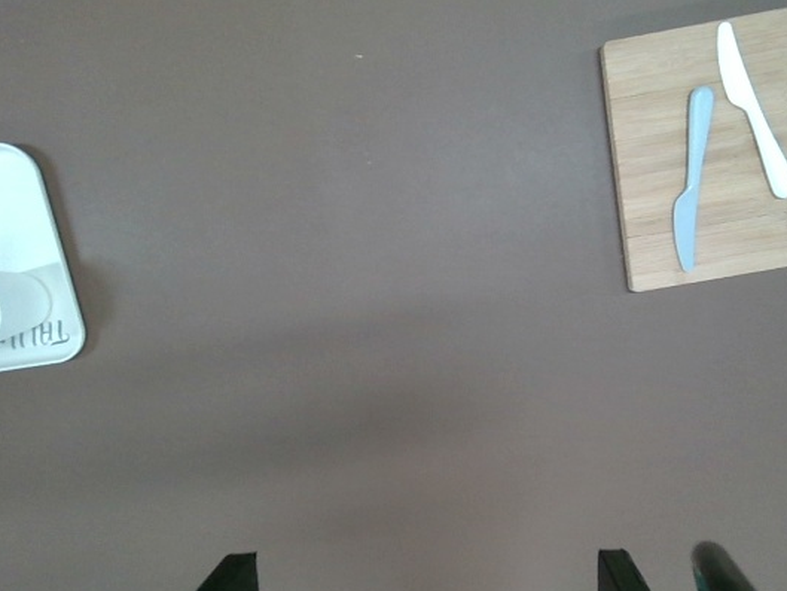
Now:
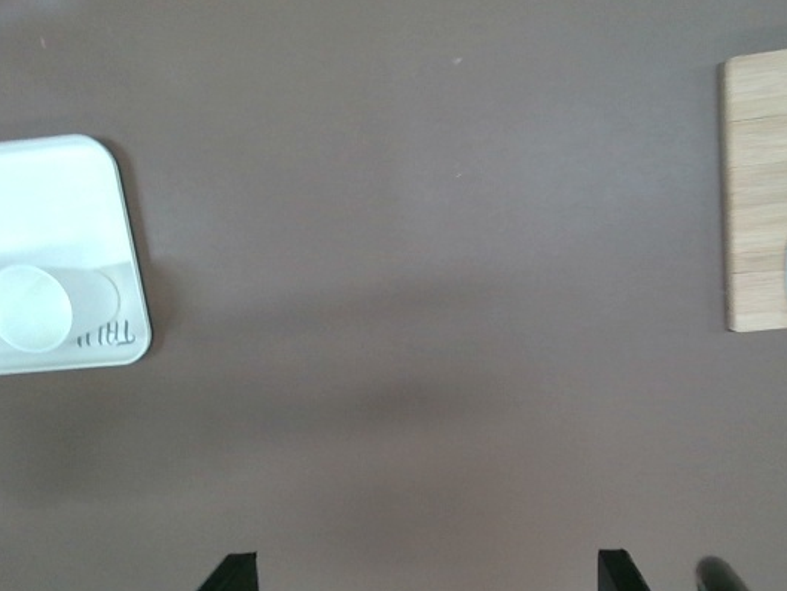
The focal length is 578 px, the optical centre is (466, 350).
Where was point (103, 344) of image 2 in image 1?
[37, 345]
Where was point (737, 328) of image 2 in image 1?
[635, 288]
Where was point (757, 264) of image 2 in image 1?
[648, 228]
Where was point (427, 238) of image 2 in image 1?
[345, 223]
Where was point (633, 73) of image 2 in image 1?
[520, 60]
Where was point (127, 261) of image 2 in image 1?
[56, 263]
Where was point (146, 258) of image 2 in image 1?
[75, 258]
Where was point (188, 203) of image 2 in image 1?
[113, 203]
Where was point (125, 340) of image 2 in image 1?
[60, 339]
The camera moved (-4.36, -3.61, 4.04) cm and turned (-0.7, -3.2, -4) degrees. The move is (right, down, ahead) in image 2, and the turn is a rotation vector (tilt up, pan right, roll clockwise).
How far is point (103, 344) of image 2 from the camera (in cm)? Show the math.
Match in image 1: (37, 345)
Lens distortion: small
With the camera's turn undone = (37, 345) rotated by (0.7, 3.2, 4) degrees = (86, 311)
Parallax in y = 311 - 344 = -33 px
Pixels from centre = 311 - 350 = -39 px
Depth = (focal length * move down - pixels from centre * move ahead) / parallax = (578 * (-3.61) - (-39) * 4.04) / (-33) = (-2086.58 - (-157.56)) / (-33) = -1929.02 / (-33) = 58.5 cm
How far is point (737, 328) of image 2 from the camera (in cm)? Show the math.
Match in image 1: (635, 288)
Lens distortion: small
With the camera's turn undone = (635, 288) rotated by (0.7, 3.2, 4) degrees = (675, 293)
Parallax in x = 675 - 737 = -62 px
Pixels from centre = 675 - 466 = 209 px
Depth = (focal length * move right - pixels from centre * move ahead) / parallax = (578 * (-4.36) - 209 * 4.04) / (-62) = (-2520.08 - 844.36) / (-62) = -3364.44 / (-62) = 54.3 cm
